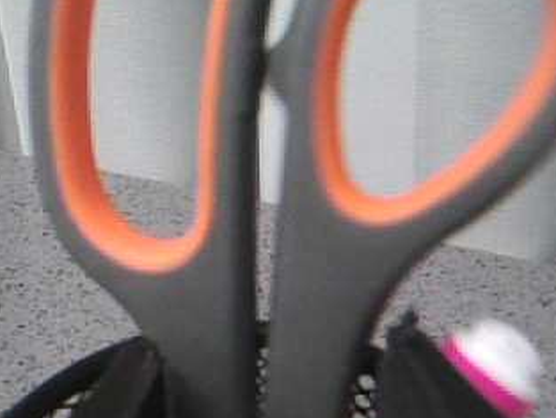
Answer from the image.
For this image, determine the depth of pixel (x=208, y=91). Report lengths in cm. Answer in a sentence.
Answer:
The camera is separated from pixel (x=208, y=91) by 10.1 centimeters.
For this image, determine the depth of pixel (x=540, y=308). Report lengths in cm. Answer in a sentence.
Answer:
The camera is separated from pixel (x=540, y=308) by 33.3 centimeters.
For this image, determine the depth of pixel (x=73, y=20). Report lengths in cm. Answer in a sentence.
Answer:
The camera is separated from pixel (x=73, y=20) by 11.2 centimeters.
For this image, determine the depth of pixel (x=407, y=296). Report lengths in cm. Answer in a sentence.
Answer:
The camera is separated from pixel (x=407, y=296) by 33.6 centimeters.
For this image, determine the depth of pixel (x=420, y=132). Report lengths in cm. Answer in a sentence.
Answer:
The camera is separated from pixel (x=420, y=132) by 34.5 centimeters.
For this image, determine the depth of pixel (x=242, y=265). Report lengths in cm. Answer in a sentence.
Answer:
The camera is separated from pixel (x=242, y=265) by 10.6 centimeters.
